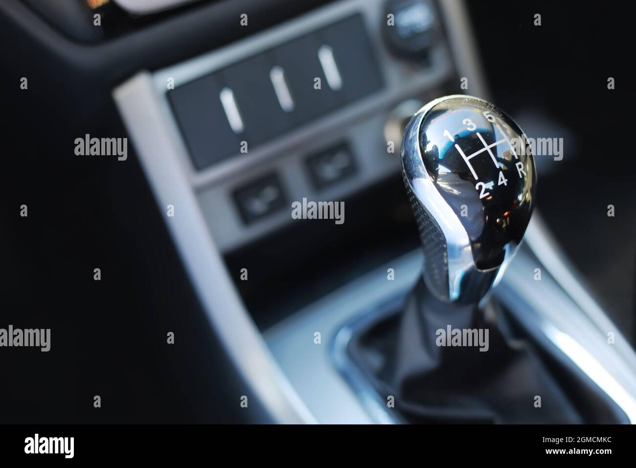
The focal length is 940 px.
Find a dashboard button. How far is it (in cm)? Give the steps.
Location: (203, 121)
Edges: (190, 81), (216, 160)
Span in pixels = √((216 - 190)² + (160 - 81)²) = 83 px
True span ≈ 4.5 cm
Distance from the camera = focal length × true span / span in pixels = 940 × 4.5 / 83 = 51.0 cm
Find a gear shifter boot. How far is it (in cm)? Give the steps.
Location: (469, 367)
Edges: (398, 333), (580, 419)
Span in pixels = √((580 - 398)² + (419 - 333)²) = 201 px
True span ≈ 10.4 cm
Distance from the camera = focal length × true span / span in pixels = 940 × 10.4 / 201 = 48.6 cm
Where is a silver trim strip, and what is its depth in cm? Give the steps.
Location: (204, 253)
Edges: (125, 84), (283, 421)
Span in pixels = √((283 - 125)² + (421 - 84)²) = 372 px
True span ≈ 19.9 cm
Distance from the camera = focal length × true span / span in pixels = 940 × 19.9 / 372 = 50.3 cm
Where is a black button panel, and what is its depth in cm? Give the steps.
Location: (275, 90)
Edges: (181, 130), (372, 50)
Span in pixels = √((372 - 181)² + (130 - 50)²) = 207 px
True span ≈ 11.3 cm
Distance from the camera = focal length × true span / span in pixels = 940 × 11.3 / 207 = 51.3 cm
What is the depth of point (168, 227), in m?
0.509
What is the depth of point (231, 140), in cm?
51.0
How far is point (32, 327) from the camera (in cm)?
55.3
